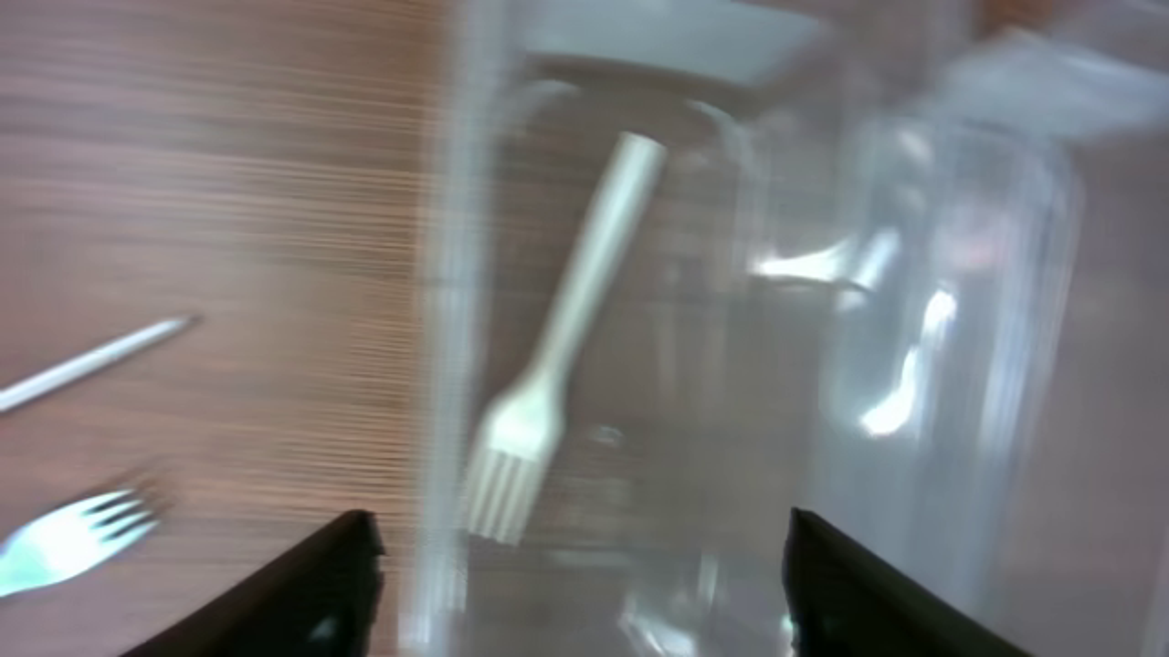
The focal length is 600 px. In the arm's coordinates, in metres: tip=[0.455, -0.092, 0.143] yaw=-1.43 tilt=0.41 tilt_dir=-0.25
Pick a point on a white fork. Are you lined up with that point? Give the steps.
White fork: pixel (521, 426)
Spot straight below the gripper: (524, 380)
Offset right in the picture ≈ -0.001 m
Offset up in the picture ≈ -0.019 m
Picture right, in the arm's axes = (cos(yaw), sin(yaw)) = (cos(-1.43), sin(-1.43)) = (0.140, -0.990)
Picture up, in the arm's axes = (-sin(yaw), cos(yaw)) = (0.990, 0.140)
Move = offset right × picture right + offset up × picture up = -0.001 × (0.140, -0.990) + (-0.019) × (0.990, 0.140) = (-0.019, -0.002) m
Goal = tip + move = (0.455, -0.092) + (-0.019, -0.002) = (0.436, -0.094) m
Distance to move = √((-0.019)² + (-0.002)²) = 0.019 m
Lined up (within 0.02 m)? 0.019 < 0.02, so yes
